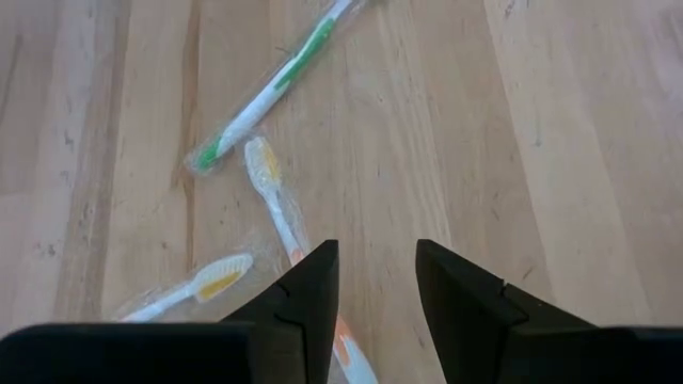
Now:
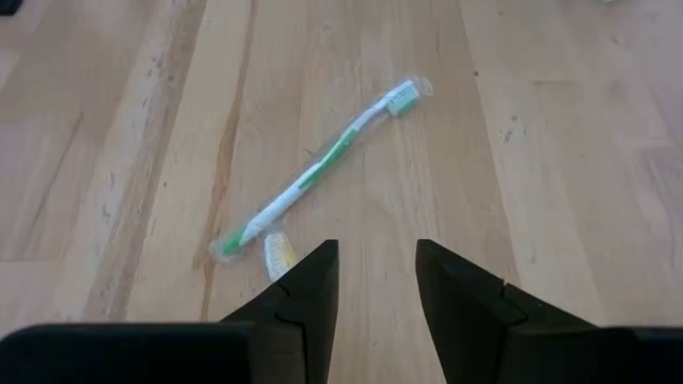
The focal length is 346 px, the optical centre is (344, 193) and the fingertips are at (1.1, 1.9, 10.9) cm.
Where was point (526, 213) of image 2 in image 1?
[529, 95]
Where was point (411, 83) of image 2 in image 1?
out of view
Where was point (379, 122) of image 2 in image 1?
[359, 6]
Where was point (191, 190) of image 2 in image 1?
[158, 105]
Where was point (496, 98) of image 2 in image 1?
out of view
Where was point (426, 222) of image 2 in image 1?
[419, 114]
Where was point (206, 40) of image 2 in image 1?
out of view
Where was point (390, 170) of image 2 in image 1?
[375, 60]
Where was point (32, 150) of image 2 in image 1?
out of view
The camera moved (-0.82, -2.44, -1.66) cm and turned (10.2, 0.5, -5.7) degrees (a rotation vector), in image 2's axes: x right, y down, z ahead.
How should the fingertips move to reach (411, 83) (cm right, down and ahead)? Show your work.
Same point in image 1: out of view, so can't triangulate
Depth by eye ≈ 26.3 cm
Right of the camera = (x - centre x) · depth / focal length = (411 - 344) · 26.3 / 346 = 5.1 cm
Down from the camera = (y - centre y) · depth / focal length = (83 - 193) · 26.3 / 346 = -8.4 cm
Offset = (right, down, depth) - fingertips = (5.1, -8.4, 26.3) - (1.1, 1.9, 10.9) = (4.0, -10.3, 15.4) cm
Would closing now pinch that exact spot? no
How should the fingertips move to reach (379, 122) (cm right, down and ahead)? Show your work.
Same point in image 1: (359, 6)
Lens distortion: small
Without the rotation = (359, 6) rotated by (-10.2, -0.5, 5.7) degrees = (369, 81)
Shift in y = 81 - 122 = -41 px
Pixels from centre = 81 - 193 = -112 px
Depth = (focal length · move down - pixels from centre · move ahead) / shift = (346 · (-2.44) - (-112) · (-1.66)) / (-41) = (-844.24 - 185.92) / (-41) = -1030.16 / (-41) = 25.1 cm
Right of the camera = (x - centre x) · depth / focal length = (379 - 344) · 25.1 / 346 = 2.5 cm
Down from the camera = (y - centre y) · depth / focal length = (122 - 193) · 25.1 / 346 = -5.2 cm
Offset = (right, down, depth) - fingertips = (2.5, -5.2, 25.1) - (1.1, 1.9, 10.9) = (1.4, -7.1, 14.2) cm
Would closing now pinch that exact spot? no
